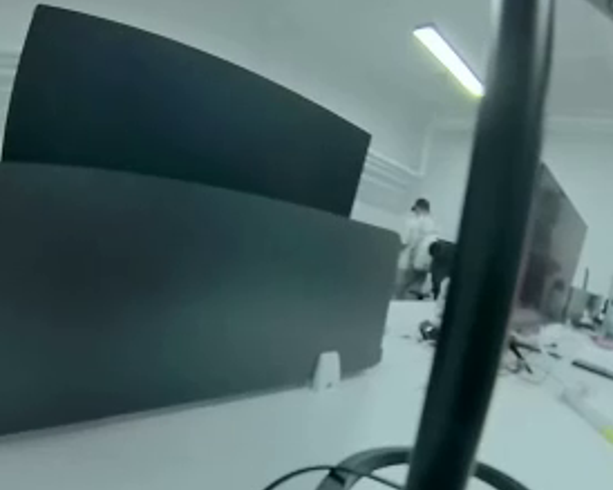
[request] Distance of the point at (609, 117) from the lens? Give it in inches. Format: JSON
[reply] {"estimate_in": 117.6}
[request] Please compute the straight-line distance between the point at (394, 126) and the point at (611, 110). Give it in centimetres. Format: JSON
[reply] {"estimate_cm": 257.5}
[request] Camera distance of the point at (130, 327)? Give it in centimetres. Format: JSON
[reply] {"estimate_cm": 33.7}
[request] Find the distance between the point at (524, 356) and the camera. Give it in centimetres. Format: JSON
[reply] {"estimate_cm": 79.9}
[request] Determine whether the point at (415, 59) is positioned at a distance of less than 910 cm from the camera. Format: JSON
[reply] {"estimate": true}
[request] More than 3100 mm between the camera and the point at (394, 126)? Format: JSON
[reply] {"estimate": true}
